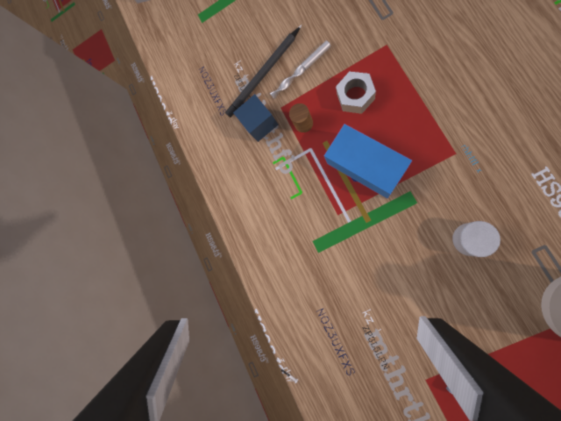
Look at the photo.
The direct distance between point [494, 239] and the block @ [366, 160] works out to 14.2 cm.
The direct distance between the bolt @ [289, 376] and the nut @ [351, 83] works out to 34.0 cm.
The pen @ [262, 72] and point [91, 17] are 134.8 cm apart.
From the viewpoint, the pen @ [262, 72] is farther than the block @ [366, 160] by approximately 6.7 cm.
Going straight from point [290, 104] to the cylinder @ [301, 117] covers 5.0 cm.
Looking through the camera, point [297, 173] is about 40.2 cm away.
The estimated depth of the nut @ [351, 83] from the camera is 38.7 cm.
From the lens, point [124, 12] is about 48.8 cm away.
